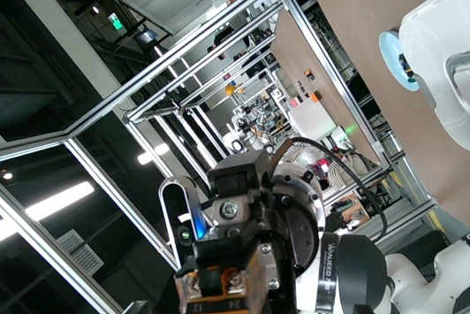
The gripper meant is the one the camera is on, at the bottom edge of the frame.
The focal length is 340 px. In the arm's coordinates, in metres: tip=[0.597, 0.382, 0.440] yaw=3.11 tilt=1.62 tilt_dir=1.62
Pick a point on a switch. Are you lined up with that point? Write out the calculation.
Switch: at (224, 308)
Spot straight below the gripper: (258, 309)
Gap right in the image ≈ -0.014 m
Gap up in the image ≈ 0.013 m
Image right, in the arm's axes = (cos(yaw), sin(yaw)) = (cos(3.11), sin(3.11)) = (-1.000, 0.032)
Image up, in the arm's axes = (-sin(yaw), cos(yaw)) = (-0.032, -1.000)
Move = gap right · image right + gap up · image up = -0.014 · (-1.000, 0.032) + 0.013 · (-0.032, -1.000) = (0.014, -0.013) m
Target = tip + move = (0.597, 0.382) + (0.014, -0.013) = (0.611, 0.369) m
Distance to move = √(0.014² + (-0.013)²) = 0.019 m
Lined up (within 0.02 m)? 0.019 < 0.02, so yes
